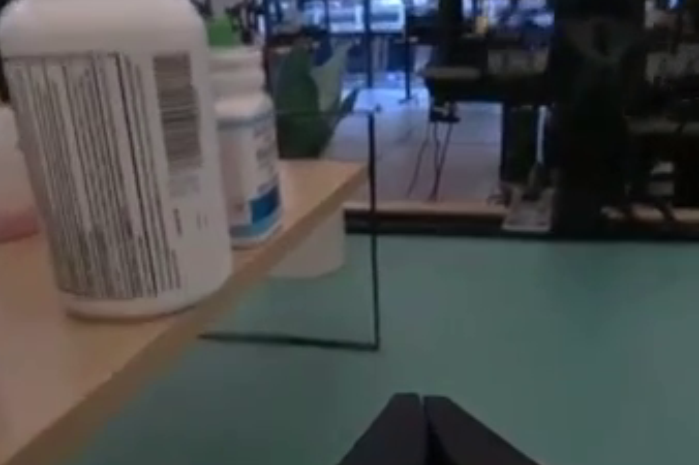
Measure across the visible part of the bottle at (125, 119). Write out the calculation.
Physical span ~ 5.9 cm
Edges: (21, 132), (212, 109)
Span in the image = sqrt((212 - 21)**2 + (132 - 109)**2) = 192 px
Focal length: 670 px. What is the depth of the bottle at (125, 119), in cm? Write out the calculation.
Depth = focal length * physical span / span in the image = 670 * 5.9 / 192 = 20.6 cm
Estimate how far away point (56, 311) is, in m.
0.25
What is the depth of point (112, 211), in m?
0.21
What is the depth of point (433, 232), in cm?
79.0
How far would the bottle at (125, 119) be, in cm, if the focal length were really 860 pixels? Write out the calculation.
Depth = focal length * physical span / span in the image = 860 * 5.9 / 192 = 26.4 cm
